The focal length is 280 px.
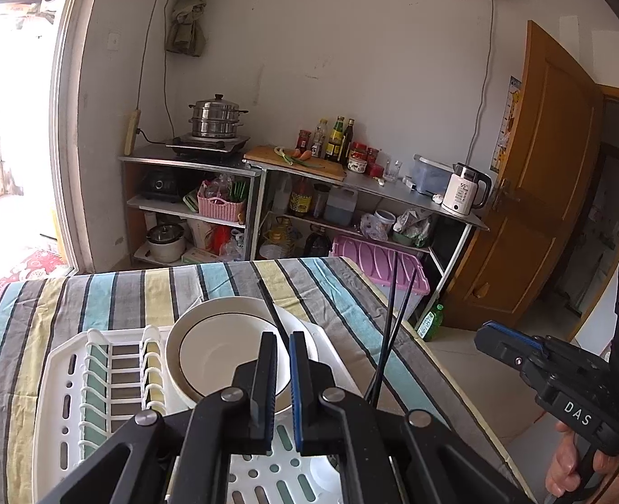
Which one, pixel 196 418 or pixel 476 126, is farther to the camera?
pixel 476 126

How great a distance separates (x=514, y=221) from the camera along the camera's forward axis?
4.051ft

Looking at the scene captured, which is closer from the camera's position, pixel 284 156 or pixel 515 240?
pixel 284 156

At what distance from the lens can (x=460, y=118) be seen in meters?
1.346

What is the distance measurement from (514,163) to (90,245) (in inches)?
85.00

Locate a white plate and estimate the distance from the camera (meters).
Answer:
(217, 354), 0.264 meters

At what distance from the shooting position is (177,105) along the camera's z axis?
4.529 feet

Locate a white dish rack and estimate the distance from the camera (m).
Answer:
[63, 382], 0.207 m

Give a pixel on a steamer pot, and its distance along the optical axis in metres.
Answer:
[217, 121], 1.181 metres

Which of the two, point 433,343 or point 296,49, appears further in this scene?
point 433,343

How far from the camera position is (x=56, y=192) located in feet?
2.745

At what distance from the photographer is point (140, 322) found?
335 millimetres

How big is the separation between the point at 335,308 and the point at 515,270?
1.559m

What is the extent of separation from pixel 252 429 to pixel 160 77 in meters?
1.680

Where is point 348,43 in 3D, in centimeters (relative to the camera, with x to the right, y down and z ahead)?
(24.2, -116.2, 121.9)

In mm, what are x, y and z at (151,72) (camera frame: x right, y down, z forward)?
(-794, -961, 1051)

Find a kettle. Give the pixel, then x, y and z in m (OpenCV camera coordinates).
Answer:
(466, 189), at (0.725, -0.293, 1.115)

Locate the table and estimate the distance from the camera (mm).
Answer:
(335,296), 500 mm

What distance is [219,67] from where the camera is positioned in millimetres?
1298

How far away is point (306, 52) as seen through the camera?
1263 mm

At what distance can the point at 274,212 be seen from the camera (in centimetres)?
152.6

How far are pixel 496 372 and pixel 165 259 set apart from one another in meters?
2.145
